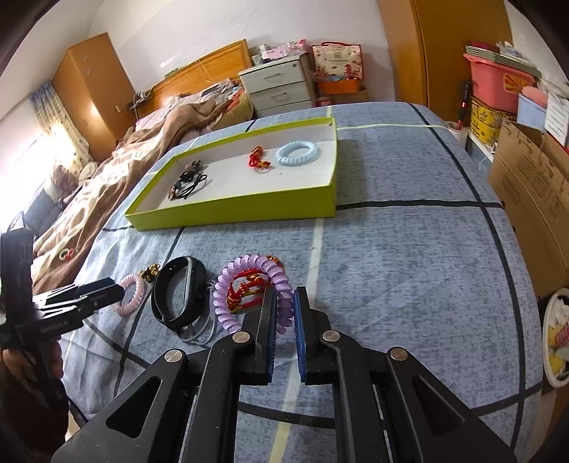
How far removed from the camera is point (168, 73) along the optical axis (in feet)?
4.721

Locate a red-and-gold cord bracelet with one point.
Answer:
(245, 290)

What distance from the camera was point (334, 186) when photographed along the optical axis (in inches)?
6.50

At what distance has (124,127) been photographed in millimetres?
1638

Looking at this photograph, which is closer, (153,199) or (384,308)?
(384,308)

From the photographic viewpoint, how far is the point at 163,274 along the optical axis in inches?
7.05

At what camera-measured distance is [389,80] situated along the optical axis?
1.210 metres

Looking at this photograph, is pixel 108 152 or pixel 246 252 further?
pixel 108 152

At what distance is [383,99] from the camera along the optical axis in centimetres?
135.8

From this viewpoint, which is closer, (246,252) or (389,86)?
(246,252)

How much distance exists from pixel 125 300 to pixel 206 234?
0.408 feet

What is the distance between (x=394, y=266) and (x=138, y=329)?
0.719ft

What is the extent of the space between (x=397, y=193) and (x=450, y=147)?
0.128 meters

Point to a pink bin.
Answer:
[494, 82]

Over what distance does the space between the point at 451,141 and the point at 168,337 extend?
380mm

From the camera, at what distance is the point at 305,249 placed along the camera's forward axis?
0.168 metres

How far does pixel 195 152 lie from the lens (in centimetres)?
32.3

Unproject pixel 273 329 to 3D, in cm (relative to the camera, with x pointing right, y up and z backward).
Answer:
(-0.4, -3.5, -8.1)

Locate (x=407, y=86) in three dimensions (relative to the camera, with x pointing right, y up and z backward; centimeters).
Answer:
(68.8, 84.1, -84.2)
